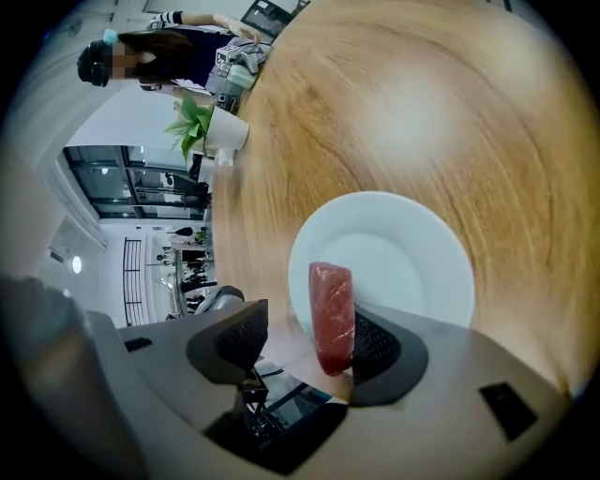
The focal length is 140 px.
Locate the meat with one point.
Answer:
(333,314)

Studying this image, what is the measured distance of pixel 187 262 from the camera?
3290 millimetres

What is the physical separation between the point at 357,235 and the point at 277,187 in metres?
0.144

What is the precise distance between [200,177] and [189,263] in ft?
7.866

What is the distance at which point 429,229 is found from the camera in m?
0.067

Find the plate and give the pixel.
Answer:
(412,254)

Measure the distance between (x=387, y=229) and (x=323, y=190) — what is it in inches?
2.93

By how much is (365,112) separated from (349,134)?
0.027 metres

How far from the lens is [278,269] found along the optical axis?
0.201 metres

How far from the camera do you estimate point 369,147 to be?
3.96 inches

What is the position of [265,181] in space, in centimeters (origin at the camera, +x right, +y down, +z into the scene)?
(-6.4, -9.2, 23.0)

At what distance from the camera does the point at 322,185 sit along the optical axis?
0.139m

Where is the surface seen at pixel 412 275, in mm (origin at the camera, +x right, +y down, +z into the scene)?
(71, 26, 77)

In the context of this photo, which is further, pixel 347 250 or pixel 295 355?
pixel 295 355

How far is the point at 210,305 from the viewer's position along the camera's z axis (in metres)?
0.112

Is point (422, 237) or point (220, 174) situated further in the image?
point (220, 174)

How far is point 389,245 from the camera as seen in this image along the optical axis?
8.9cm

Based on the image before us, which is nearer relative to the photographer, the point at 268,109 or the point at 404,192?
the point at 404,192

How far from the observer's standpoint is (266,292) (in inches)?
9.15
